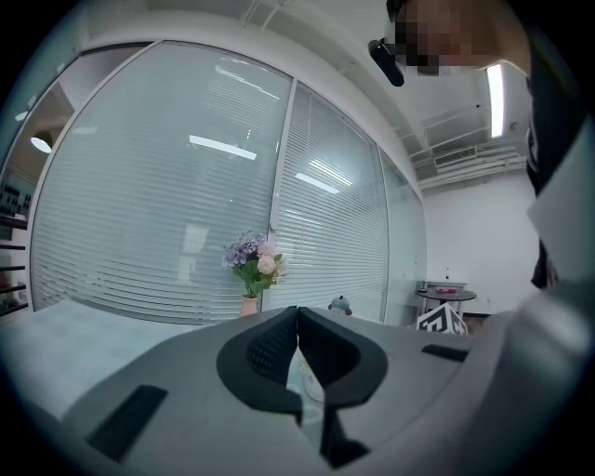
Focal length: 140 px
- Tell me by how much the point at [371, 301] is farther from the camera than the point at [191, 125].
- 53.3 centimetres
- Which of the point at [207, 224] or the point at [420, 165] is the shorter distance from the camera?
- the point at [207, 224]
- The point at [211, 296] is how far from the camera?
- 42.0 centimetres
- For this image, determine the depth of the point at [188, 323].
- 35.7 centimetres
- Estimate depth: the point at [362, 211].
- 92.4 centimetres
